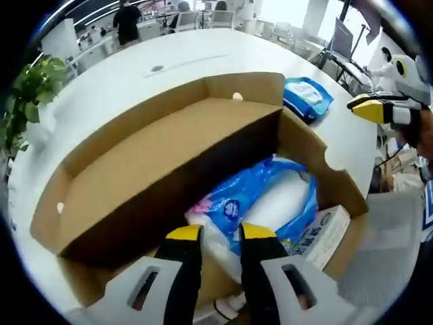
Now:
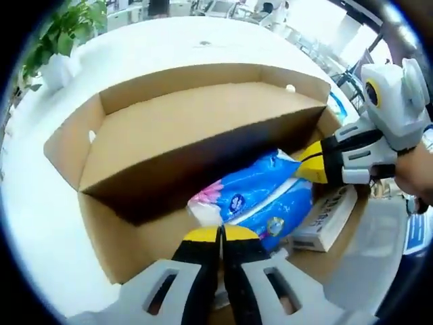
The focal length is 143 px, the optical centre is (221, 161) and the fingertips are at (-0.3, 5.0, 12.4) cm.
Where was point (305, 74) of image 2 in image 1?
[253, 74]
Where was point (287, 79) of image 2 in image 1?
[234, 86]
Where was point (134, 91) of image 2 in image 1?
[94, 147]
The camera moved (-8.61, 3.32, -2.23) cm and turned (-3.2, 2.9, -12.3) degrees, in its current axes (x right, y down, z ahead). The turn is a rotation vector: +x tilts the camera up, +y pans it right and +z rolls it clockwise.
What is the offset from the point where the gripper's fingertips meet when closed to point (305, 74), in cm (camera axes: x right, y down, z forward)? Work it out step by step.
Same point in image 1: (253, 74)
Lens distortion: too large to triangulate
Depth by eye ≈ 17.7 cm
Right of the camera ≈ 14.0 cm
Down from the camera ≈ -14.5 cm
Offset = (right, down, depth) - fingertips = (14.0, -14.5, 17.7) - (-0.3, 5.0, 12.4) = (14.3, -19.5, 5.3) cm
Between the fingers? no
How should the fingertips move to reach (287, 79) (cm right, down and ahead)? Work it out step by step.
Same point in image 1: (234, 86)
Lens distortion: too large to triangulate
Depth by eye ≈ 20.7 cm
Right of the camera ≈ 11.9 cm
Down from the camera ≈ -14.7 cm
Offset = (right, down, depth) - fingertips = (11.9, -14.7, 20.7) - (-0.3, 5.0, 12.4) = (12.2, -19.7, 8.3) cm
Between the fingers? no
